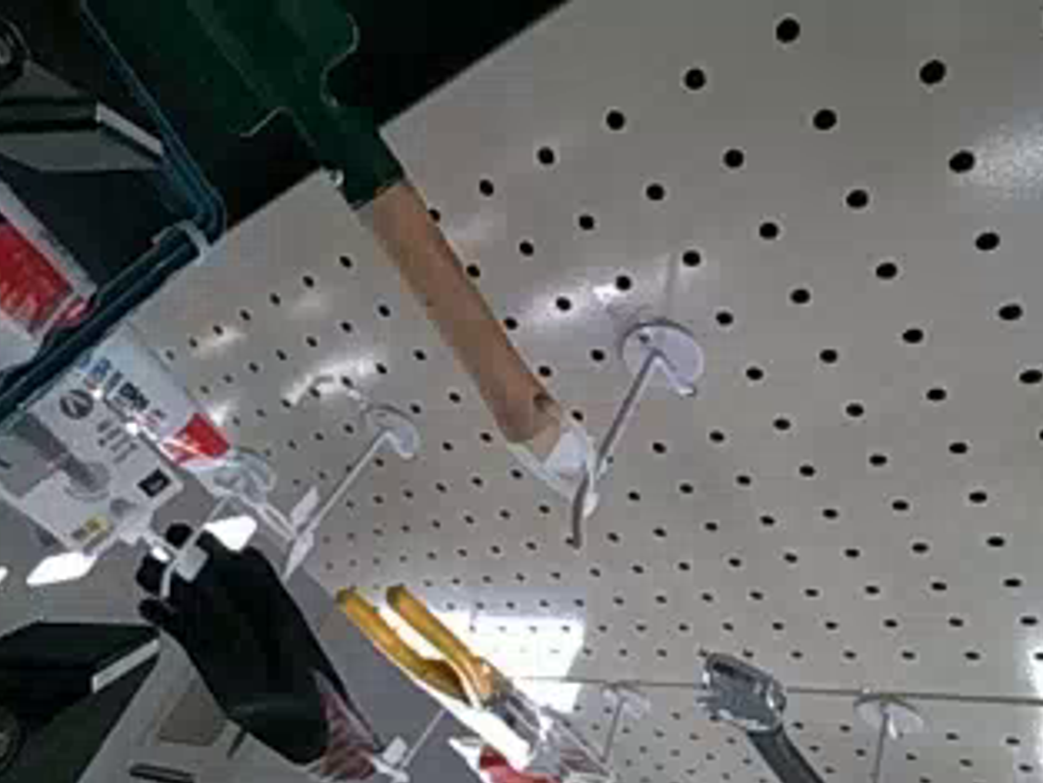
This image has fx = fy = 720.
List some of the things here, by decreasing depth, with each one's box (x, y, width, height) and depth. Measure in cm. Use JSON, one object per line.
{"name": "metal pegboard hook", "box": [600, 683, 50, 80], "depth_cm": 52.7}
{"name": "black glove", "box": [137, 533, 206, 233], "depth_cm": 47.2}
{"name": "metal pegboard hook", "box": [260, 403, 160, 177], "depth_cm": 40.1}
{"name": "yellow handled pliers", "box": [337, 586, 166, 124], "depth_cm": 37.9}
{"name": "metal pegboard hook", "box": [570, 320, 133, 230], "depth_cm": 29.5}
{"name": "wooden handled green tool", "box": [90, 0, 473, 463], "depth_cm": 17.3}

